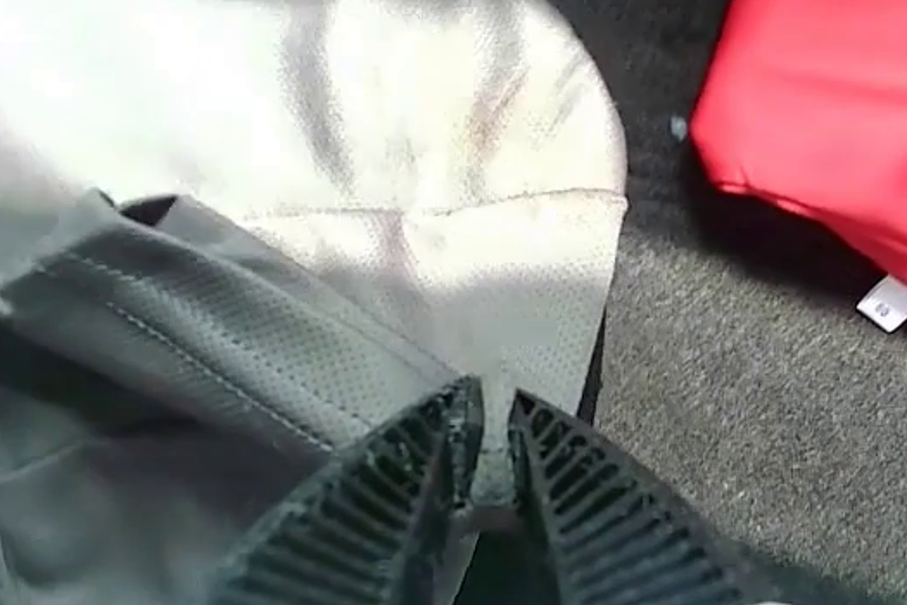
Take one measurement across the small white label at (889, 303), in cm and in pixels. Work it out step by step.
Real size ≈ 1.5 cm
Opposite edges: (873, 287), (906, 320)
Size in pixels = √((906 − 873)² + (320 − 287)²) = 47 px
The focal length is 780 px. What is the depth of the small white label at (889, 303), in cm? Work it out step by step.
Distance = focal length × real size / size in pixels = 780 × 1.5 / 47 = 24.9 cm
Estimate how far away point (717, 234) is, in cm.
24.0
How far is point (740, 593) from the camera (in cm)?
8.6
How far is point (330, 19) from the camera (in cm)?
20.4
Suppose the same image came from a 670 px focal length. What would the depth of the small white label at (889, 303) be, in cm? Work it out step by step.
Distance = focal length × real size / size in pixels = 670 × 1.5 / 47 = 21.4 cm
